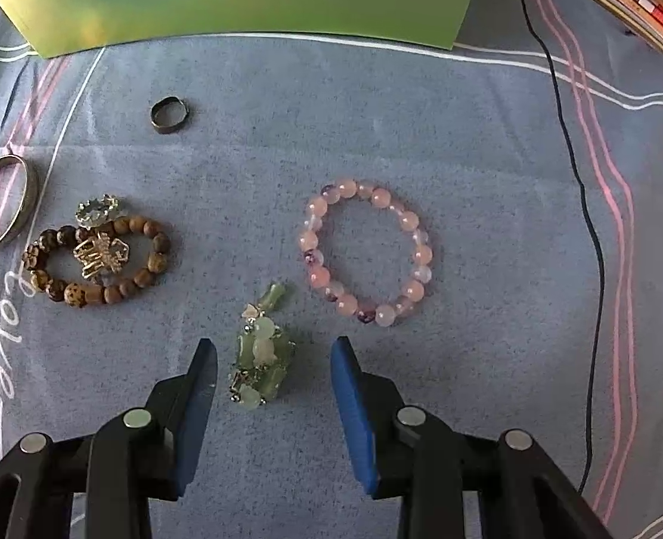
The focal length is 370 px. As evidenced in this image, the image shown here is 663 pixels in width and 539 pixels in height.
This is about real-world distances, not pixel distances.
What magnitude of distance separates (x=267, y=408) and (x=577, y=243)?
164 mm

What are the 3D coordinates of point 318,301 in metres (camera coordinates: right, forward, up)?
(-0.005, 0.143, -0.013)

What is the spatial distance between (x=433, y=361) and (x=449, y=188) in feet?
0.249

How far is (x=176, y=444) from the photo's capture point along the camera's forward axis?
67 mm

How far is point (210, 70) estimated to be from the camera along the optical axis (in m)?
0.167

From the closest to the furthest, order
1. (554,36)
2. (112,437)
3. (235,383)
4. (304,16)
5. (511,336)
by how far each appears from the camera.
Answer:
(112,437)
(235,383)
(511,336)
(304,16)
(554,36)

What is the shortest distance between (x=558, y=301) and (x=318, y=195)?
4.80 inches

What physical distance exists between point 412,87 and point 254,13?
93mm

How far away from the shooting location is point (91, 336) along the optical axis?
0.132 metres

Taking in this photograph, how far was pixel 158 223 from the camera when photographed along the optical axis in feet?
0.476

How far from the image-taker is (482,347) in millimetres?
142

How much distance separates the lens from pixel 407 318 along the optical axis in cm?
14.4

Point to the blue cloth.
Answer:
(282, 118)

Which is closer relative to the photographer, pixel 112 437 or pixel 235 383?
pixel 112 437

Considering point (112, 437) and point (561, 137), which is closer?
point (112, 437)

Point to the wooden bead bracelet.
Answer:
[97,256]

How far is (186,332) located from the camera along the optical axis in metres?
0.136

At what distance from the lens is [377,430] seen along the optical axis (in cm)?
7.5

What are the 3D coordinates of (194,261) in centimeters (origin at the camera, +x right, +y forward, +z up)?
(-5.6, 14.3, 0.3)
